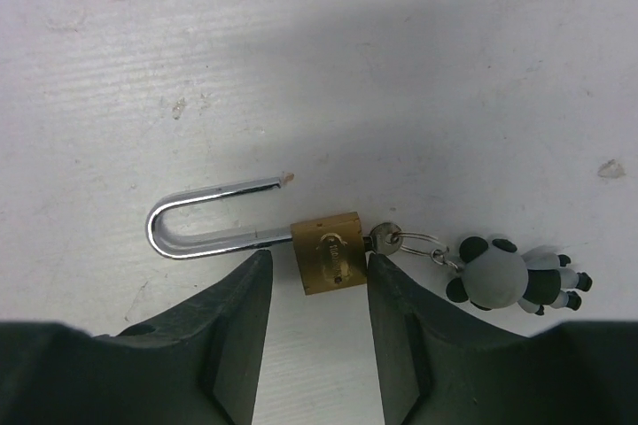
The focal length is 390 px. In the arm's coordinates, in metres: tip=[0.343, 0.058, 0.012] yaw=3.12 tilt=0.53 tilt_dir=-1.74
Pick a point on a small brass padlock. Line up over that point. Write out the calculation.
Small brass padlock: at (327, 238)
Spot straight below the gripper: (318, 257)
Gap right in the picture ≈ 0.004 m
Gap up in the picture ≈ 0.008 m
Picture right, in the arm's axes = (cos(yaw), sin(yaw)) = (cos(3.12), sin(3.12)) = (-1.000, 0.022)
Picture up, in the arm's axes = (-sin(yaw), cos(yaw)) = (-0.022, -1.000)
Move = gap right × picture right + gap up × picture up = 0.004 × (-1.000, 0.022) + 0.008 × (-0.022, -1.000) = (-0.004, -0.008) m
Target = tip + move = (0.343, 0.058) + (-0.004, -0.008) = (0.339, 0.050) m
Distance to move = √((-0.004)² + (-0.008)²) = 0.009 m
Lined up already (within 0.02 m)? 0.009 < 0.02, so yes
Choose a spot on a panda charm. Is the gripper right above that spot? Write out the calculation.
Panda charm: at (501, 279)
Spot straight below the gripper: (318, 257)
Gap right in the picture ≈ 0.074 m
Gap up in the picture ≈ -0.010 m
Picture right, in the arm's axes = (cos(yaw), sin(yaw)) = (cos(3.12), sin(3.12)) = (-1.000, 0.022)
Picture up, in the arm's axes = (-sin(yaw), cos(yaw)) = (-0.022, -1.000)
Move = gap right × picture right + gap up × picture up = 0.074 × (-1.000, 0.022) + (-0.010) × (-0.022, -1.000) = (-0.074, 0.012) m
Target = tip + move = (0.343, 0.058) + (-0.074, 0.012) = (0.269, 0.070) m
Distance to move = √((-0.074)² + 0.012²) = 0.075 m
Lined up (within 0.02 m)? 0.075 ≥ 0.02, so no
